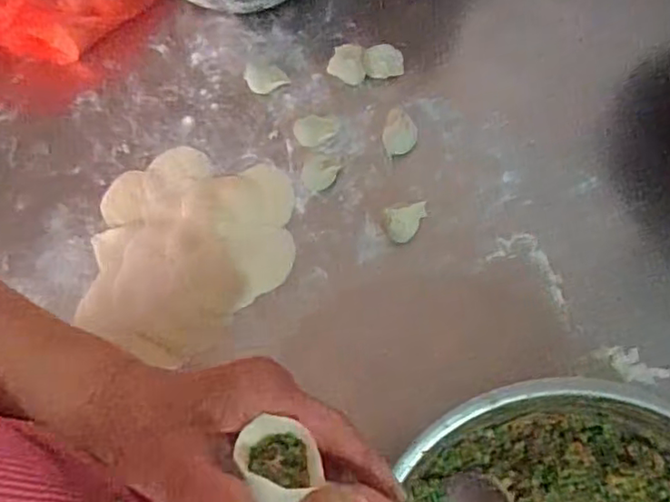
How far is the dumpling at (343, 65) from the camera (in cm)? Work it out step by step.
Edge pixels: (350, 43), (350, 86)
Physical size ~ 4.1 cm
Apparent size = 86 - 43 = 43 px
Focal length ~ 610 px
Depth = focal length * physical size / apparent size = 610 * 4.1 / 43 = 58.2 cm
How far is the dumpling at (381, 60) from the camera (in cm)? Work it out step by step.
Edge pixels: (363, 62), (404, 62)
Physical size ~ 4.0 cm
Apparent size = 404 - 363 = 41 px
Depth = focal length * physical size / apparent size = 610 * 4.0 / 41 = 59.5 cm
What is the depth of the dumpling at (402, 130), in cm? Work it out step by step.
Edge pixels: (399, 108), (399, 157)
Physical size ~ 4.6 cm
Apparent size = 157 - 108 = 49 px
Depth = focal length * physical size / apparent size = 610 * 4.6 / 49 = 57.3 cm
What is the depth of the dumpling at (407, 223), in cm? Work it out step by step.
Edge pixels: (404, 205), (404, 244)
Physical size ~ 3.4 cm
Apparent size = 244 - 205 = 39 px
Depth = focal length * physical size / apparent size = 610 * 3.4 / 39 = 53.2 cm
